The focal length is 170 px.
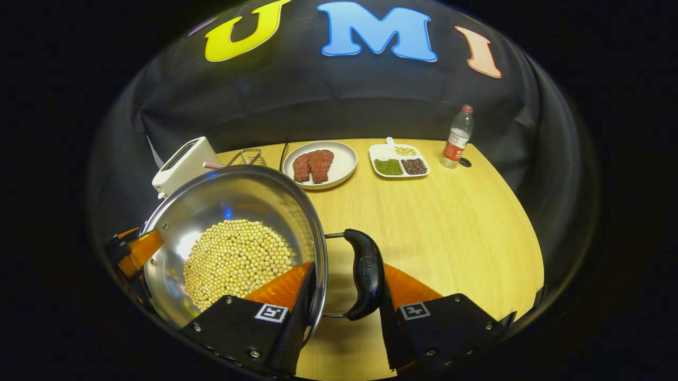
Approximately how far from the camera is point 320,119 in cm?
51.5

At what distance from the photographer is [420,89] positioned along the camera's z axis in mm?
401

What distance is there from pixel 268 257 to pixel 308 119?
0.50 meters

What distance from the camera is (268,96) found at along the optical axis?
42.5 centimetres

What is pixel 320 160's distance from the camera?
454mm

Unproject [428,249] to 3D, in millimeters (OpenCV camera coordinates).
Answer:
(174, 122, 286)

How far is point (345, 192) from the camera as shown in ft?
1.34

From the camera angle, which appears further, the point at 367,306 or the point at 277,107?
the point at 277,107

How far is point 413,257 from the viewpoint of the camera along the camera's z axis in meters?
0.28

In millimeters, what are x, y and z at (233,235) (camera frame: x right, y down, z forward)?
(-145, 63, 193)

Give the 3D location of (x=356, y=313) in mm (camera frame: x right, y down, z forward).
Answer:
(11, 87, 85)

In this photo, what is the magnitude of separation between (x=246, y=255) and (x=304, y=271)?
0.360ft

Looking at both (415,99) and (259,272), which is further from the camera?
(415,99)

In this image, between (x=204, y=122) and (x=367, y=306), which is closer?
(x=367, y=306)

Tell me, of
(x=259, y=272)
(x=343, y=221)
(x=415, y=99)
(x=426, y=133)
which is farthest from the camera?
(x=426, y=133)

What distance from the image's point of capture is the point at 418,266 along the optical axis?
26.6cm

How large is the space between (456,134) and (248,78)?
2.163ft

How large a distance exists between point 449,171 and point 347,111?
38.4 centimetres

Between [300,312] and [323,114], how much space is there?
22.38 inches

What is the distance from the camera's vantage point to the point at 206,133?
48.8 cm

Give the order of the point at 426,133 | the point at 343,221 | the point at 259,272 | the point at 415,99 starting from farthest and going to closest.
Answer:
the point at 426,133 → the point at 415,99 → the point at 343,221 → the point at 259,272

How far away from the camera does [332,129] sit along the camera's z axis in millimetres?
548

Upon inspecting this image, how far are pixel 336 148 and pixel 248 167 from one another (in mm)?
366
